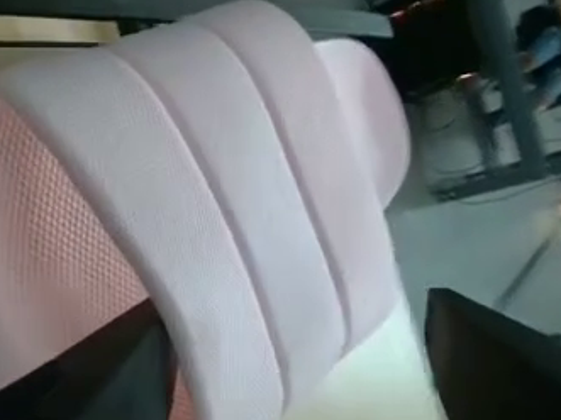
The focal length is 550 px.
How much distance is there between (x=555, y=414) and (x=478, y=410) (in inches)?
0.73

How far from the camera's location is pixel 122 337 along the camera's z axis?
7.9cm

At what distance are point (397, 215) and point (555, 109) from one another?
38.88 inches

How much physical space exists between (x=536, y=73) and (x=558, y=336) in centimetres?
199.9

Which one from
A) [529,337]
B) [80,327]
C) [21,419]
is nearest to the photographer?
[21,419]

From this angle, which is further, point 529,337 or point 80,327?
point 80,327

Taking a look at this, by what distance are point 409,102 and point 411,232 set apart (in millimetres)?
741

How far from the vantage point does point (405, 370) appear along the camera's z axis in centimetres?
56.7

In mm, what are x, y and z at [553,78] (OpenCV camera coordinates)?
(1317, -635, 2698)

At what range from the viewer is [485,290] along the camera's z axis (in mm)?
3203

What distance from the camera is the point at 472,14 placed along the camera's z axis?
256.4 cm

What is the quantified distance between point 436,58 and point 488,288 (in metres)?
1.42

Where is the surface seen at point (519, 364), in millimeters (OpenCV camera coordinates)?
(32, 21, 75)

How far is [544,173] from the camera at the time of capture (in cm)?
272.8

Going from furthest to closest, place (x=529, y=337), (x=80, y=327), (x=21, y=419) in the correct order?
(x=80, y=327), (x=529, y=337), (x=21, y=419)

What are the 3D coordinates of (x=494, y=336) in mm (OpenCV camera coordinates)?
(32, 19, 83)

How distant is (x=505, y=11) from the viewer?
271.0cm

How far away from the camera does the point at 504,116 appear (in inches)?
109.39

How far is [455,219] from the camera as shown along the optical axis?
10.092ft

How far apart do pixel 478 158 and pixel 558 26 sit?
30.04 inches

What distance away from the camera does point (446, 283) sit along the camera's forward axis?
2830 mm

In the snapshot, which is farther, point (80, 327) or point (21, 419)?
point (80, 327)
